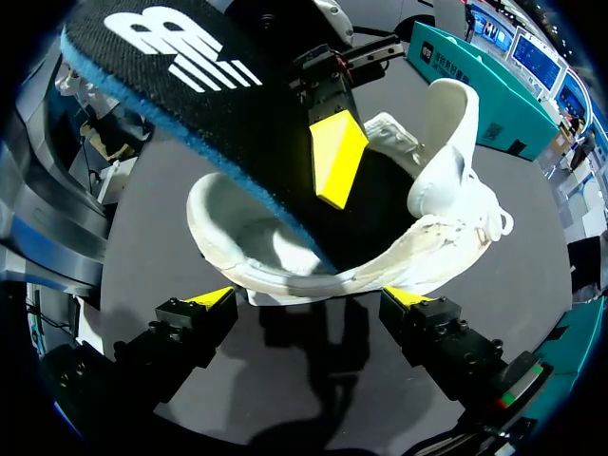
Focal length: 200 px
Operator: How much distance separates the camera from the spot at 369,54? Report lengths in m.
Robot: about 0.090 metres
Operator: Which object has the greater depth, the spot at 230,364 or the spot at 448,96?
Robot: the spot at 230,364
Operator: In three-dimensional space, how far apart are the spot at 369,54 and the spot at 437,71? Report lengths in m.
Robot: about 0.397 metres
Operator: I'm wondering how far the spot at 448,96 is from the spot at 176,182. Report lengths in m.
Robot: about 0.303 metres
Operator: Depth reading at the spot at 176,182? Report lengths in m.
Robot: about 0.233 metres
Operator: The spot at 437,71 — depth? Report lengths in m.
Robot: about 0.292 metres
Operator: Find the distance between the spot at 445,305 and the camera. Report lengths in m.
Robot: about 0.067 metres
